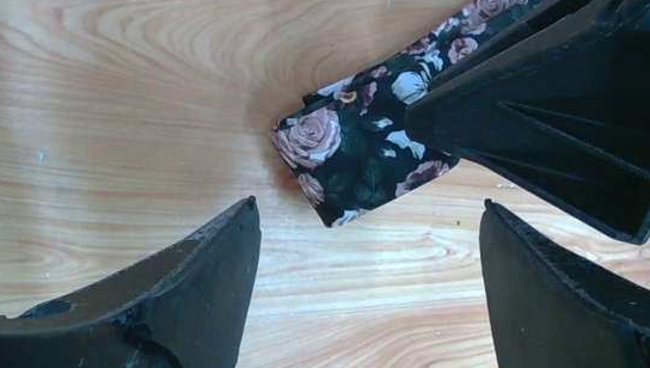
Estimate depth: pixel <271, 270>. 23.5 cm.
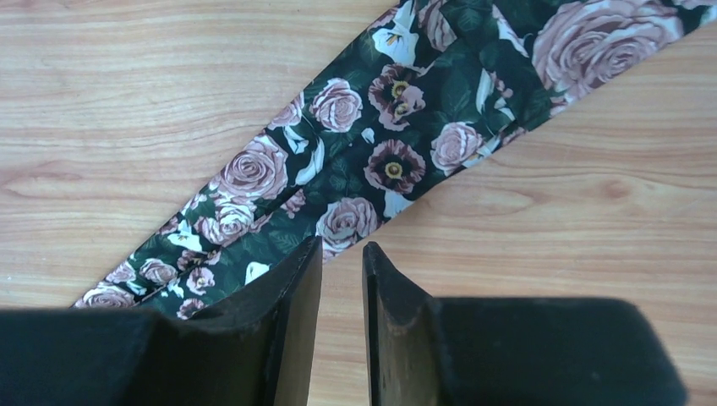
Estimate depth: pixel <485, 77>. 11.6 cm.
